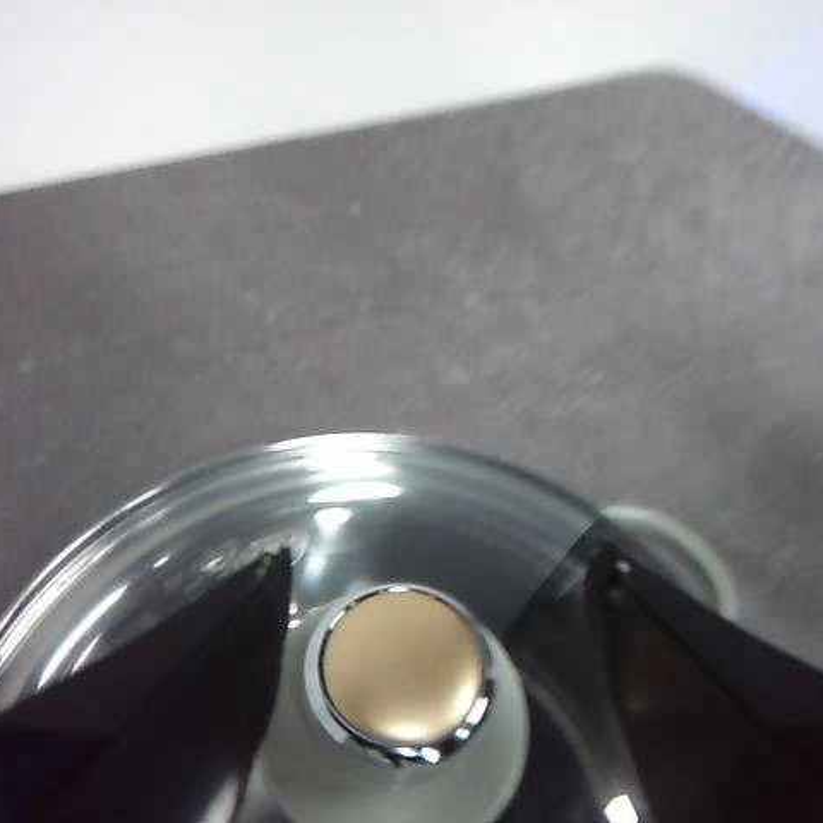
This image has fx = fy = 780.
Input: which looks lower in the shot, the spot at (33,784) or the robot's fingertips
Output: The spot at (33,784) is lower in the shot.
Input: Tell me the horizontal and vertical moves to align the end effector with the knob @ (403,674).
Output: About 0.9 centimeters to the left and 5.3 centimeters down.
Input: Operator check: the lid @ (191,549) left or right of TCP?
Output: Left, as far as I can tell.
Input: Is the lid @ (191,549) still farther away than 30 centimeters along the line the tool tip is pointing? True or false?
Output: False.
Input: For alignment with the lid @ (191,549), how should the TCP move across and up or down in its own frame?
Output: The sideways and vertical offset from the gripper's axis to the lid @ (191,549) is 8.8 centimeters to the left and 6.9 centimeters down.
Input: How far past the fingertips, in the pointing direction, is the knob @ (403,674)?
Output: Approximately 3.8 centimeters.
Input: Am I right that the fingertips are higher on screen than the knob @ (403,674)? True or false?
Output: True.
